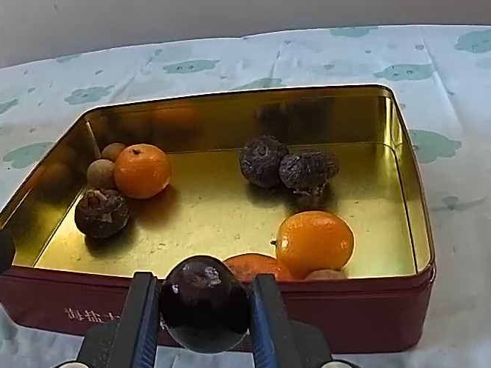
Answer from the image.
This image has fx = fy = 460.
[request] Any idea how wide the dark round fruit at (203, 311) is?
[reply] 0.9 inches
